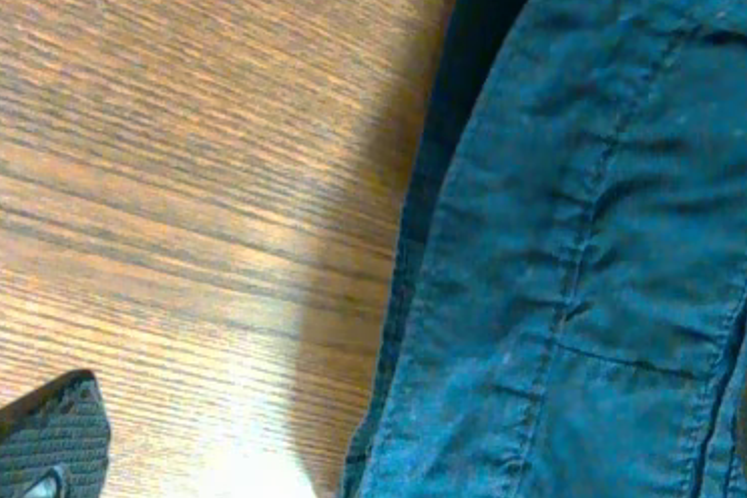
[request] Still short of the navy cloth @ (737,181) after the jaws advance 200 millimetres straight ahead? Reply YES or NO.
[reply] NO.
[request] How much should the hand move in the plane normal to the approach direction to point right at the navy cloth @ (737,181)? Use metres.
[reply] To line the gripper up with the navy cloth @ (737,181) in its own frame, it should move 0.099 metres to the right and 0.020 metres down.
